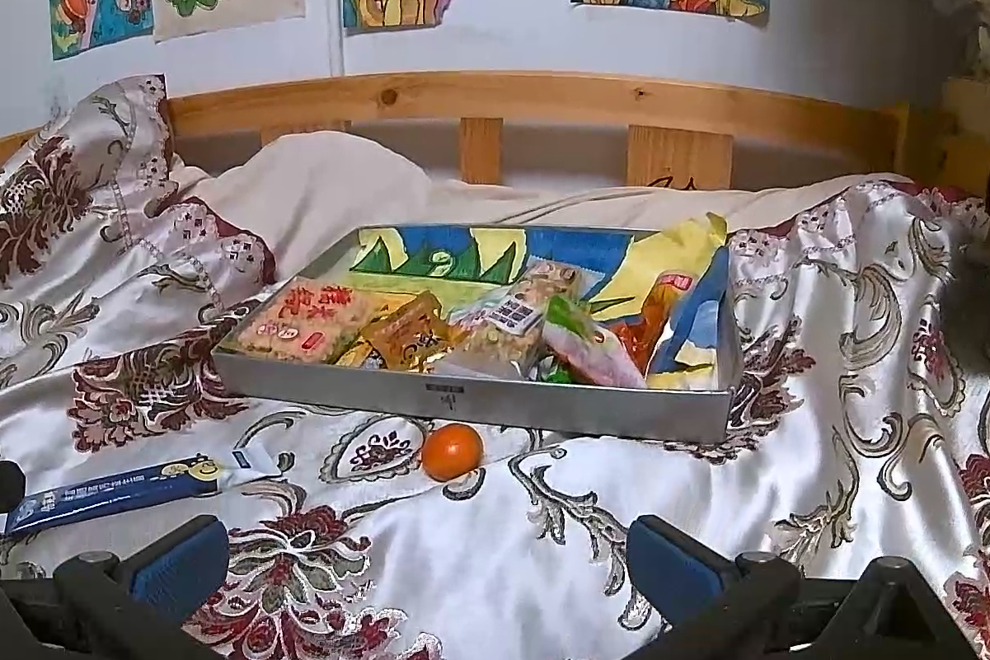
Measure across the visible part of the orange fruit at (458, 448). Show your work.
Actual size: about 3.8 cm
Endpoints: (419, 465), (482, 439)
Size in pixels = sqrt((482 - 419)^2 + (465 - 439)^2) = 68 px
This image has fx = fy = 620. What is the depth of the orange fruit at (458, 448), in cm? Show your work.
Depth = focal length * actual size / size in pixels = 620 * 3.8 / 68 = 34.6 cm
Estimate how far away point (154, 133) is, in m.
0.67
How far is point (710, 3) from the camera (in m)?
0.57
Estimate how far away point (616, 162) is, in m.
0.65
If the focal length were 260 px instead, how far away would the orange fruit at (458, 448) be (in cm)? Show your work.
Depth = focal length * actual size / size in pixels = 260 * 3.8 / 68 = 14.5 cm
